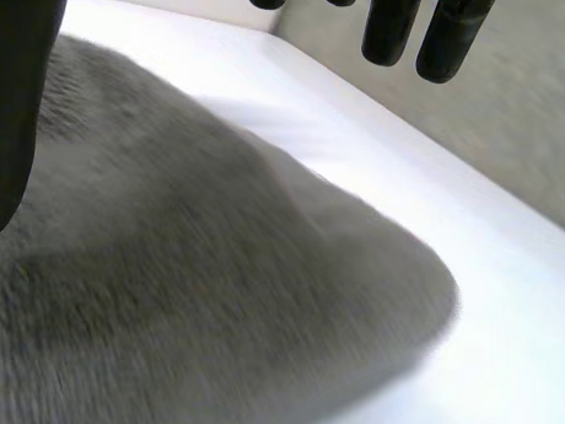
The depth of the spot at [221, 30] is 79 centimeters.
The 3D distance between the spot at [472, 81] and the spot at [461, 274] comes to 40 centimeters.
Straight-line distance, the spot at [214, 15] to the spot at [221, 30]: 5 centimeters.
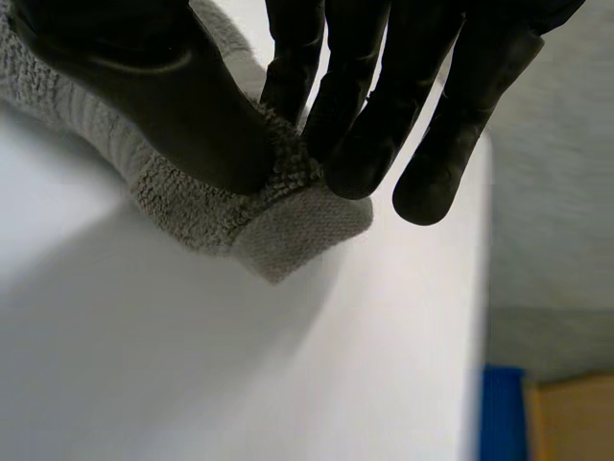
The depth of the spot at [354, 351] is 24 centimeters.
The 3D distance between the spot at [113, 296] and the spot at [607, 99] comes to 68 centimeters.
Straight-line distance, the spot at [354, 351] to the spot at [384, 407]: 4 centimeters.
